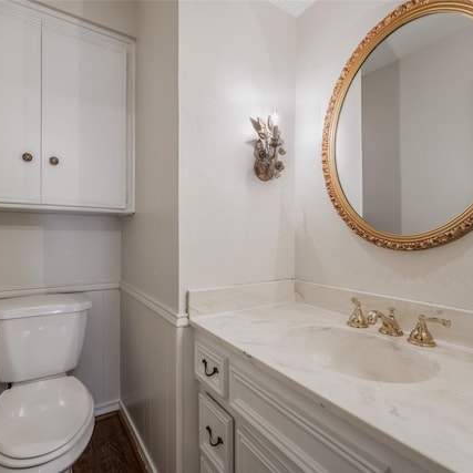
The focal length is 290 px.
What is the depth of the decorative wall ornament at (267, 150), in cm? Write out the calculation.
Edge pixels: (266, 116), (271, 180)
Actual size ≈ 29.4 cm
Apparent size = √((271 − 266)² + (180 − 116)²) = 64 px
Depth = focal length × actual size ÷ apparent size = 290 × 29.4 ÷ 64 = 133.2 cm
